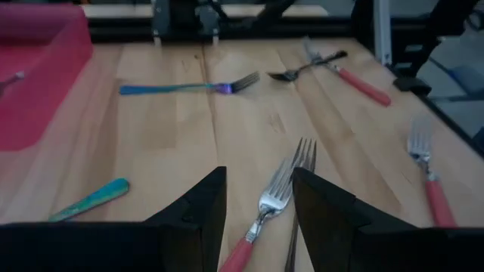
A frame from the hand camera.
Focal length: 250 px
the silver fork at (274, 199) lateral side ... right
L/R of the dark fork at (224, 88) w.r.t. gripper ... left
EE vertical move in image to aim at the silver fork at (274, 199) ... down
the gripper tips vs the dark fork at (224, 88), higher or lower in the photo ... lower
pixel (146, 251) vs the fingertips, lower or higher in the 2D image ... lower
